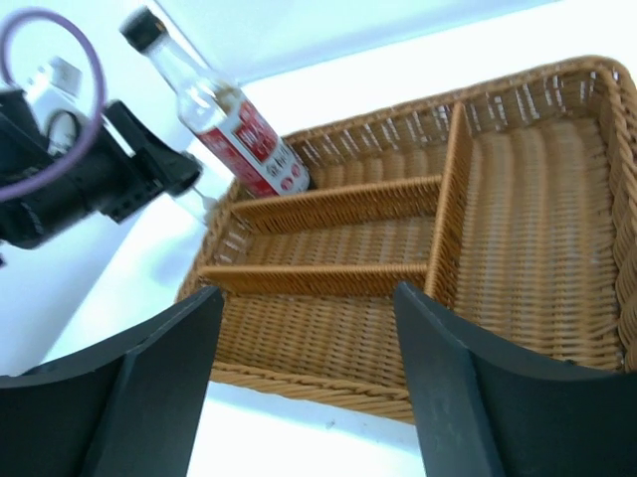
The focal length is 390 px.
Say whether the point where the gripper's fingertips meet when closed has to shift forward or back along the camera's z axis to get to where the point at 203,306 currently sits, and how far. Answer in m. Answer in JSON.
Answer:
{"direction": "back", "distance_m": 0.021}

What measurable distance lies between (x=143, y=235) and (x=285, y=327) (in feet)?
1.364

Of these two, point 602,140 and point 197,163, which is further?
point 197,163

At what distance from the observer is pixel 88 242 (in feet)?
2.363

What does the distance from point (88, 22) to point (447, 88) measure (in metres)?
0.643

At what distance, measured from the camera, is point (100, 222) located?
736 mm

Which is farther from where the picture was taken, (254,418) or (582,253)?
(254,418)

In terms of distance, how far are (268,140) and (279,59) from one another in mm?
457

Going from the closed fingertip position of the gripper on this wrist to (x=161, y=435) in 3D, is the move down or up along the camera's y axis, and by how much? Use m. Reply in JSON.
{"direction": "down", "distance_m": 0.028}

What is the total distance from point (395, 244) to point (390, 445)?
0.560ft

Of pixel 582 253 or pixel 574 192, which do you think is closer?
pixel 582 253

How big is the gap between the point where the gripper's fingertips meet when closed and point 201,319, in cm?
4.1

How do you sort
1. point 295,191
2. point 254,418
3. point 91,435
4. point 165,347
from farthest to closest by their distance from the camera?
point 295,191, point 254,418, point 165,347, point 91,435

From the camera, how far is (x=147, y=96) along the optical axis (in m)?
0.787

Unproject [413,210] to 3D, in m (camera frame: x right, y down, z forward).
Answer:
(0.087, -0.030, 0.365)

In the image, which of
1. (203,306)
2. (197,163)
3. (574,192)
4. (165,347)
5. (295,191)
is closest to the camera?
(165,347)

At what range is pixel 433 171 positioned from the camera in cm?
39.7

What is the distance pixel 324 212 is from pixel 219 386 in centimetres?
20.9

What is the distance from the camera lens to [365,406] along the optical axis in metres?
0.245

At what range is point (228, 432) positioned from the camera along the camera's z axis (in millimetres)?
363

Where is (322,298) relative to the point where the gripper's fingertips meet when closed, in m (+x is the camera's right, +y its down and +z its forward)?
(0.008, 0.035, 0.229)

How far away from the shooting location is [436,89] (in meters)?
0.478

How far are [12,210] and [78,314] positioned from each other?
0.409 meters

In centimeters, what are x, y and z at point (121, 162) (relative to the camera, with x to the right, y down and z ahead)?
(-19.6, -7.9, 38.4)

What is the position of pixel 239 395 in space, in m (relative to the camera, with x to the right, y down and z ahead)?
(-0.079, 0.149, 0.380)

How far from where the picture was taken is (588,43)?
1.291ft

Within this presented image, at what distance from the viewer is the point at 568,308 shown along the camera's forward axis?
263 millimetres
